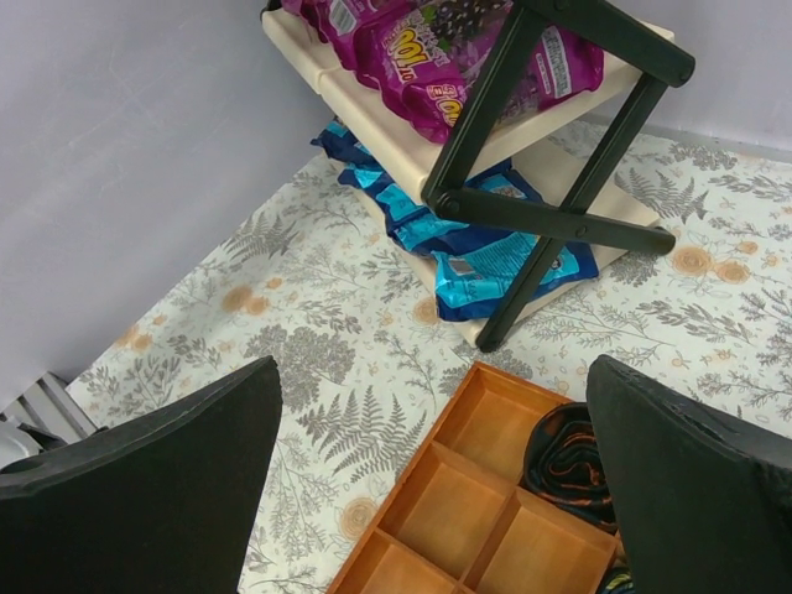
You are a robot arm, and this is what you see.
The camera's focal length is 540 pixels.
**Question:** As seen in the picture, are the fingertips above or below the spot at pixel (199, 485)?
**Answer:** above

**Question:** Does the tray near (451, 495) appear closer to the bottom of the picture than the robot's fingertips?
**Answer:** yes

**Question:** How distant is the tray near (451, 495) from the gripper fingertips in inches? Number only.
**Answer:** 14.3

